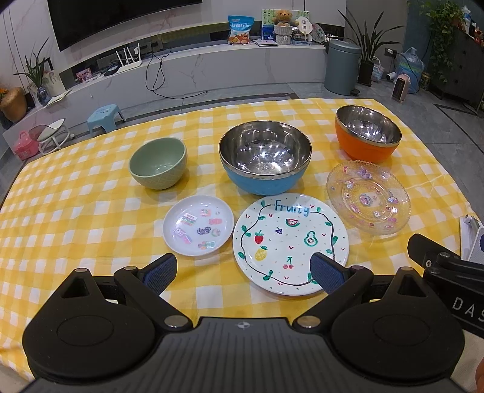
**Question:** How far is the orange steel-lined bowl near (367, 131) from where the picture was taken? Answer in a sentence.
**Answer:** The z-distance from the camera to the orange steel-lined bowl near (367, 131) is 38.1 cm.

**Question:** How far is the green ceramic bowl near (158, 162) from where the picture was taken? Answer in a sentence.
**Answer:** The z-distance from the camera to the green ceramic bowl near (158, 162) is 37.8 cm.

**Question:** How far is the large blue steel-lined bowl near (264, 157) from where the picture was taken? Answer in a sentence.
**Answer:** The z-distance from the camera to the large blue steel-lined bowl near (264, 157) is 35.2 cm.

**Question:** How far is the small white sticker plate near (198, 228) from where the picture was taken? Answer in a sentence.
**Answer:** The z-distance from the camera to the small white sticker plate near (198, 228) is 31.2 cm.

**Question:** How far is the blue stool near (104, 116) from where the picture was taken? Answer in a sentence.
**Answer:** The z-distance from the camera to the blue stool near (104, 116) is 117.1 cm.

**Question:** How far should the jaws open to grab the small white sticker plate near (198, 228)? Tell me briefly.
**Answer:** The small white sticker plate near (198, 228) measures 10.1 cm across.

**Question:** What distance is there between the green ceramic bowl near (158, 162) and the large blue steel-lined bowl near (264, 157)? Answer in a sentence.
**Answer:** As the crow flies, the green ceramic bowl near (158, 162) to the large blue steel-lined bowl near (264, 157) is 18.6 cm.

